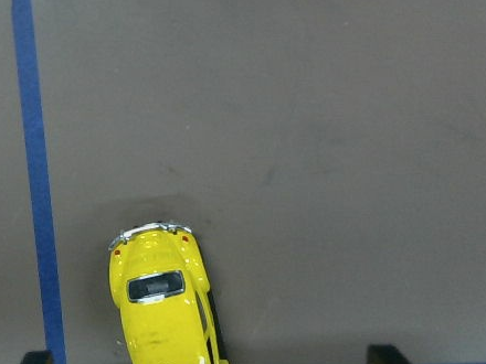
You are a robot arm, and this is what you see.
Looking at the image, is the car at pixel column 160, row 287 situated on the gripper's left or right?
left

What is the projected distance from the fingertips to the car along the approach direction? Round it. Write numbers in words.
three inches

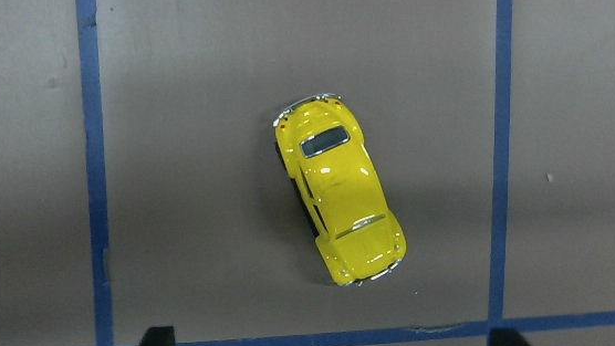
What is the projected distance from the fingertips to the car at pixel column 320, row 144 along the approach direction? Round it. Write numbers in words.
four inches

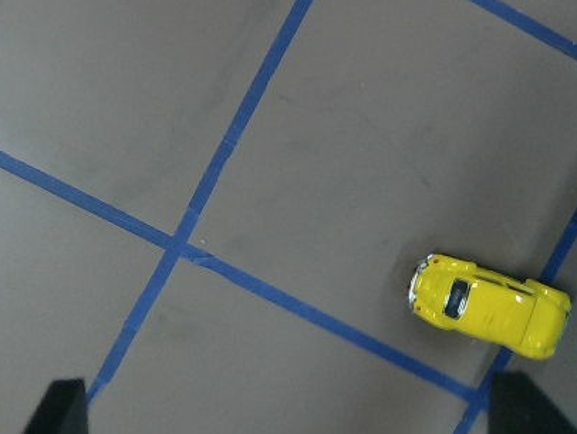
What is the projected distance from the fingertips to the car along the approach direction? Round it. Write numbers in words.
ten inches

